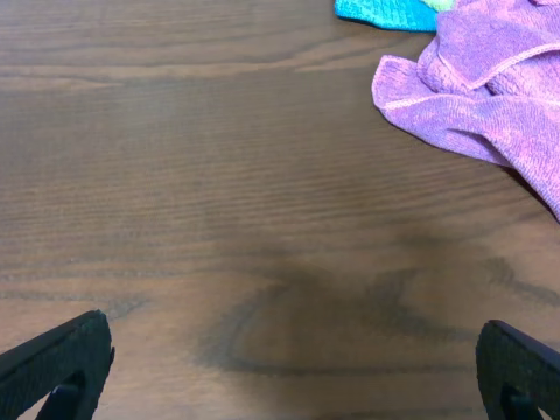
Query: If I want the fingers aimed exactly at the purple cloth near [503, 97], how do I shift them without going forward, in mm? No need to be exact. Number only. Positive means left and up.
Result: [-135, 36]
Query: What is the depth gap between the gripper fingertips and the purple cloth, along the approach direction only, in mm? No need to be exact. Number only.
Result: 179
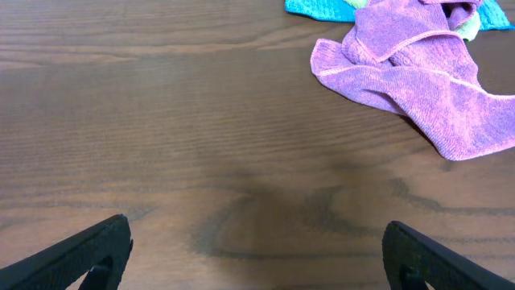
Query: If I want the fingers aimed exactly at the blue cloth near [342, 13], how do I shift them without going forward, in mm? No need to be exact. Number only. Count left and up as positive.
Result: [-114, 86]
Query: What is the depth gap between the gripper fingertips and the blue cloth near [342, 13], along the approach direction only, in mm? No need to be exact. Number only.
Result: 314
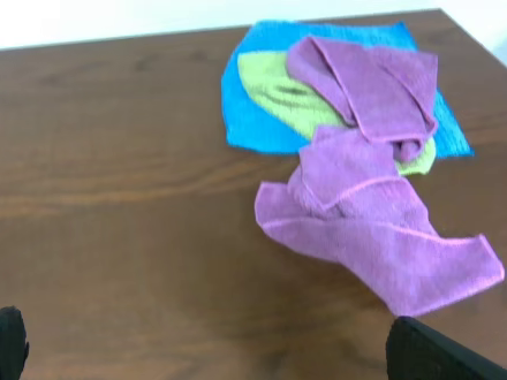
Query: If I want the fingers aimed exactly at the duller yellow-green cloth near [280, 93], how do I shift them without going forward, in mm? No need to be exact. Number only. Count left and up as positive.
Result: [-95, 3]
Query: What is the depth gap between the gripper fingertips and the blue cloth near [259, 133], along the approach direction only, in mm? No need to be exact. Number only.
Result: 394
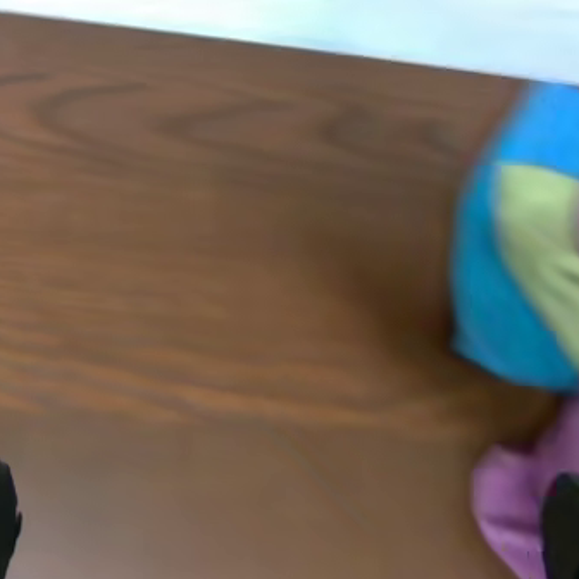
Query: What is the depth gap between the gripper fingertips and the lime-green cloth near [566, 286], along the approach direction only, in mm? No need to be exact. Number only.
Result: 329
